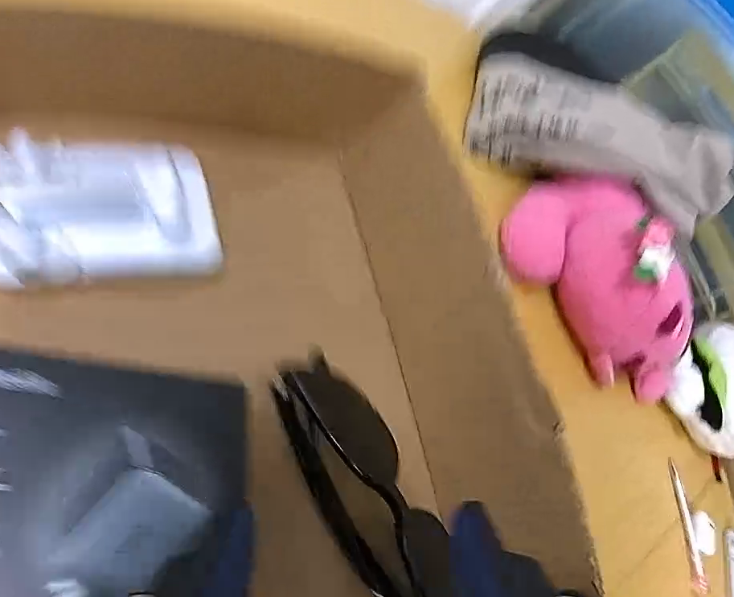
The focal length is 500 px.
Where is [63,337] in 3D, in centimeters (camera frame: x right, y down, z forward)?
(-12.2, 1.1, 17.3)

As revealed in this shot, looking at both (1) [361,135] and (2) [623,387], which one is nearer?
(1) [361,135]

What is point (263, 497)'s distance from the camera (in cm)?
18.8

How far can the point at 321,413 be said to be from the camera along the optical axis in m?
0.198

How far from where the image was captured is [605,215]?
1.285 ft

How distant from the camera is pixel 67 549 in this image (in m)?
0.102

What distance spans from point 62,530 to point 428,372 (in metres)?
0.187

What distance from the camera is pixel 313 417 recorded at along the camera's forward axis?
20.0 cm

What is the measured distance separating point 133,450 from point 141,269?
96 mm

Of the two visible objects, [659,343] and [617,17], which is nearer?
[659,343]

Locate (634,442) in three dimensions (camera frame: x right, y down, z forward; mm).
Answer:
(250, 123, 395)

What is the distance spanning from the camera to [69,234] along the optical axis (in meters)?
0.176

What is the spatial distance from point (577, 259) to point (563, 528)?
254mm

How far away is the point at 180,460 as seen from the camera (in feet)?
0.435

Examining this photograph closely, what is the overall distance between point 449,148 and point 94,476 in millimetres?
218

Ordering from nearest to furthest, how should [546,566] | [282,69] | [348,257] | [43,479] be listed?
[43,479]
[546,566]
[282,69]
[348,257]

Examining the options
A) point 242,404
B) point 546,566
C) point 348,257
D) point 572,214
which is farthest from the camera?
point 572,214

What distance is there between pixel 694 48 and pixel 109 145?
80.8 cm

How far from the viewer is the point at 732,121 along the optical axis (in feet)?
1.815

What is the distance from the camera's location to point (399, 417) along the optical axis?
0.816 feet

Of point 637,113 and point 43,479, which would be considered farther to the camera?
point 637,113

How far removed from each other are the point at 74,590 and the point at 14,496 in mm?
31

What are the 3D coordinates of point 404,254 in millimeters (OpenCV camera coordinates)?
(21, -24, 270)
